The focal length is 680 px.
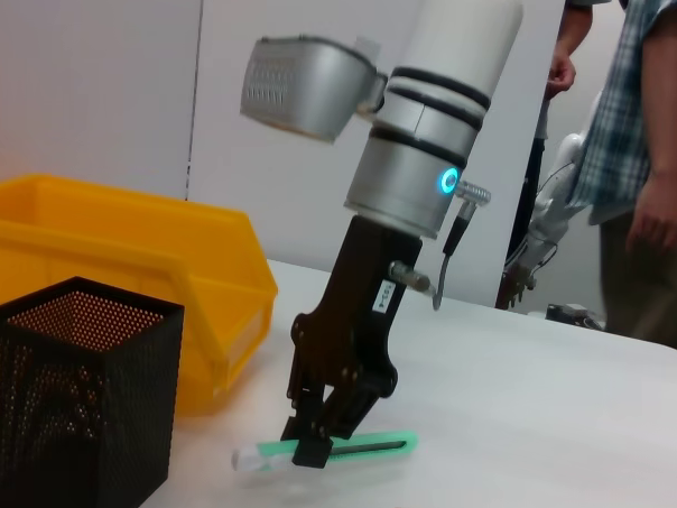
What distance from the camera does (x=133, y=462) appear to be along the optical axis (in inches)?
14.04

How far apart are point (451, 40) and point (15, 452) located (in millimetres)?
294

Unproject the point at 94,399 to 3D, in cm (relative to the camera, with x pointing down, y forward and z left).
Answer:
(6.8, 31.7, 11.3)

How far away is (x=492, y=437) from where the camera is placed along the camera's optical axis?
50.5 centimetres

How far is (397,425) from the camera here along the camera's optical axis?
0.501 metres

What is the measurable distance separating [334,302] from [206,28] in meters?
0.540

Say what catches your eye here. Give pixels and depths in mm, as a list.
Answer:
- pen holder [70, 413]: 322 mm
- glue stick [362, 446]: 428 mm
- bench [563, 434]: 527 mm

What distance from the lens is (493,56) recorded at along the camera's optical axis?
341mm

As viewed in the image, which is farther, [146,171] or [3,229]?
[146,171]

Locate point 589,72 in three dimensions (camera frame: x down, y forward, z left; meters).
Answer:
(-0.625, 2.385, -0.861)

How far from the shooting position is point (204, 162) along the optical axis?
0.841 m

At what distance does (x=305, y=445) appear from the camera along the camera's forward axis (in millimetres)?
384

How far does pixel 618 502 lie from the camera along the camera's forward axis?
1.478ft

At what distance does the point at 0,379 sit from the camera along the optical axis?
33.0cm

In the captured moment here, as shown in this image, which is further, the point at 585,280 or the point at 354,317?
the point at 585,280

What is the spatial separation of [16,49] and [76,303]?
37.0 cm

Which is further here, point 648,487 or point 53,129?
point 53,129

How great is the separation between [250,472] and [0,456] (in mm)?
143
